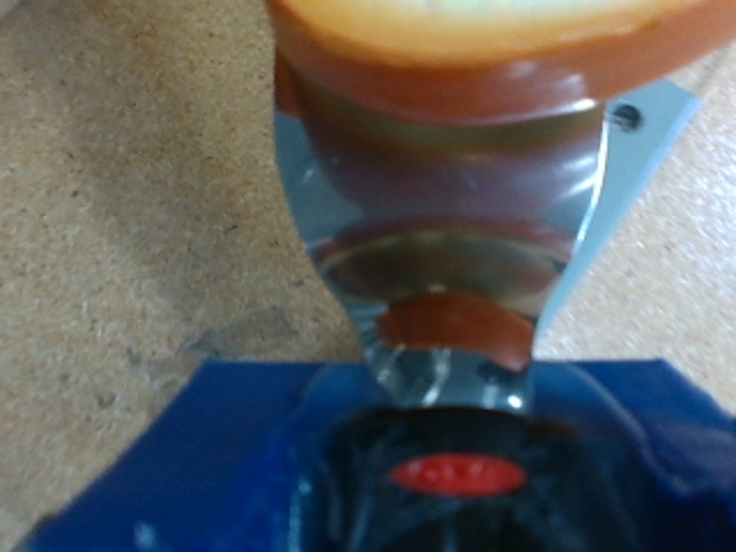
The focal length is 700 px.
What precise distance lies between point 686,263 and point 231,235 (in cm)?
13.5

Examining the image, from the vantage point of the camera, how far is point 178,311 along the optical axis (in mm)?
189

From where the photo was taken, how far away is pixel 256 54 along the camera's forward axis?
20.9 centimetres

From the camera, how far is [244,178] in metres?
0.200

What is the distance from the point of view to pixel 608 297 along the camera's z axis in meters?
0.200

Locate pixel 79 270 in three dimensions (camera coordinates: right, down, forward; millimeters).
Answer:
(-82, 10, 190)

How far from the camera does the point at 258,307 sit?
191 millimetres

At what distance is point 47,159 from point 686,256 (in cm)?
18.9

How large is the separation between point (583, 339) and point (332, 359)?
7.3 cm

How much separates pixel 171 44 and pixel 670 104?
0.140m

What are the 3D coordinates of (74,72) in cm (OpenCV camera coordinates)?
(-8.8, -4.7, 20.3)

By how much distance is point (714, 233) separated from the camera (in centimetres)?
20.9

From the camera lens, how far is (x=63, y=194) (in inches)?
7.64

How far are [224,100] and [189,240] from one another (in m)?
0.043

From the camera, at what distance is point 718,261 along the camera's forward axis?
20.7cm

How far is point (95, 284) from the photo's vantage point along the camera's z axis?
7.44 inches

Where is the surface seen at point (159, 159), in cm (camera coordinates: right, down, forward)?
(-6.2, -2.2, 19.9)

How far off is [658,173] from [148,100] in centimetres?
15.6
